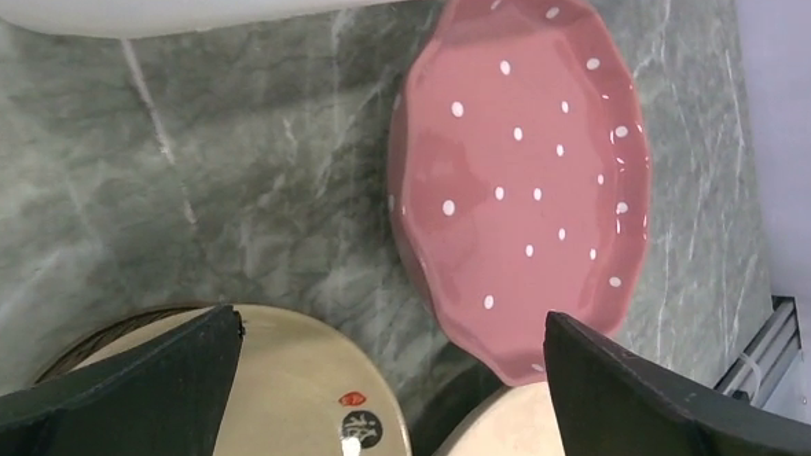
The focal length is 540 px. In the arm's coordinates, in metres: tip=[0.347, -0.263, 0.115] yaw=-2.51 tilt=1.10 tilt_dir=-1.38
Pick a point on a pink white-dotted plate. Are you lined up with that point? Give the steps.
Pink white-dotted plate: at (518, 151)
Where the gripper would land if it went straight down: (280, 311)
Error right in the picture ≈ 0.113 m
Error up in the picture ≈ 0.077 m
Picture right, in the arm's axes = (cos(yaw), sin(yaw)) = (cos(-2.51), sin(-2.51)) = (-0.807, -0.590)
Picture up, in the arm's axes = (-sin(yaw), cos(yaw)) = (0.590, -0.807)
Move = error right × picture right + error up × picture up = 0.113 × (-0.807, -0.590) + 0.077 × (0.590, -0.807) = (-0.046, -0.129) m
New position = tip + move = (0.347, -0.263) + (-0.046, -0.129) = (0.301, -0.392) m
Length of the move = √((-0.046)² + (-0.129)²) = 0.137 m
Lined up (within 0.02 m)? 0.137 ≥ 0.02, so no
